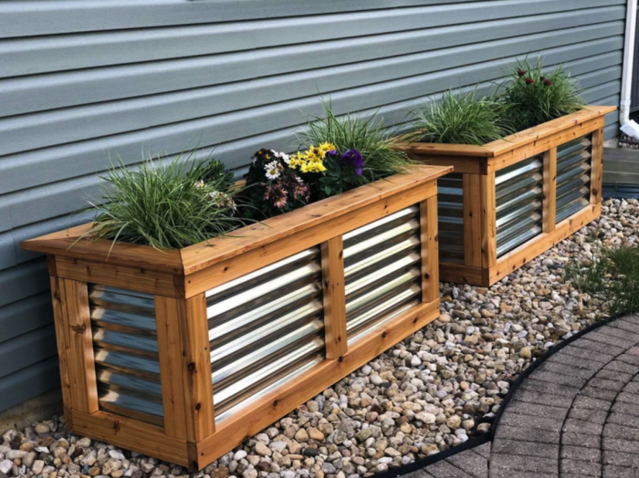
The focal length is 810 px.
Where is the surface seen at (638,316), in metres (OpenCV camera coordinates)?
(1.61, 0.39, 4.06)

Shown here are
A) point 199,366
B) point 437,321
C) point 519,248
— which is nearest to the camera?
point 199,366

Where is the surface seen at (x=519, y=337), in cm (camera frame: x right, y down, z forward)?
(99, 49, 399)

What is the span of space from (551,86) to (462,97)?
2.03 feet

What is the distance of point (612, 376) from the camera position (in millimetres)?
3381

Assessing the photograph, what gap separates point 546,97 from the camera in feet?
18.3

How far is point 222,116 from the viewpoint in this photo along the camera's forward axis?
3.89m

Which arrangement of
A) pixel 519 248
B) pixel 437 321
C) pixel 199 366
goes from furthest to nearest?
pixel 519 248
pixel 437 321
pixel 199 366

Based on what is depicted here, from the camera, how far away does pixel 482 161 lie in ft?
14.6

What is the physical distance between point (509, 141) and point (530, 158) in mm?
383

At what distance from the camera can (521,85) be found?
5664 millimetres

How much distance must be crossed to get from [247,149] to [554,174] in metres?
2.23

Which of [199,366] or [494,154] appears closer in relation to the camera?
[199,366]

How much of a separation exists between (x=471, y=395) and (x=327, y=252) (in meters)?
0.86

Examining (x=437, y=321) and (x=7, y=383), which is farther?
(x=437, y=321)

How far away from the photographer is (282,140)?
168 inches

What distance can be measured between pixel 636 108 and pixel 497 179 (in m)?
5.77

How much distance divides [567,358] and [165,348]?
185 centimetres

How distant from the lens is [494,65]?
611 centimetres

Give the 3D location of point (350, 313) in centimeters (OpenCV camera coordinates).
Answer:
(14, 33, 358)

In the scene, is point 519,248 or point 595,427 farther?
point 519,248

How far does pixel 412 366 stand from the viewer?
3730 millimetres

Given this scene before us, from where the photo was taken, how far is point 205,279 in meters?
2.74
